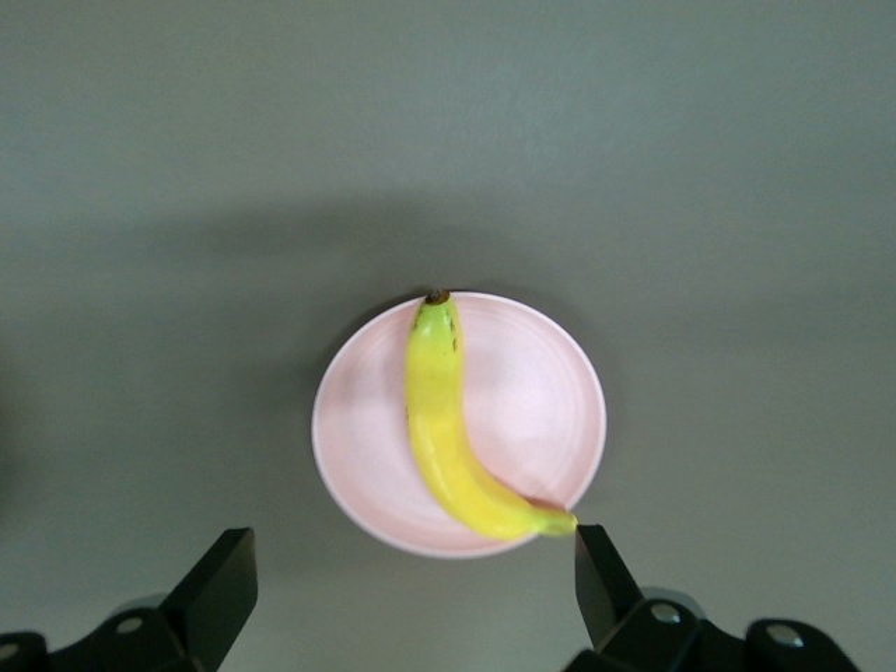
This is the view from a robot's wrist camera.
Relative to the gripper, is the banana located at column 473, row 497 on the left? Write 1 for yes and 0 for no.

0

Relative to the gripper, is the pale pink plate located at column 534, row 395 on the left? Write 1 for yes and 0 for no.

0

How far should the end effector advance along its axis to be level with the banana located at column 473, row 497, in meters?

0.204 meters.

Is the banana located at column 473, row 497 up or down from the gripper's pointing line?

Down.

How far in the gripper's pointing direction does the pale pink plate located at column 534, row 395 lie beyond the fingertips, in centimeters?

21.8 centimeters.

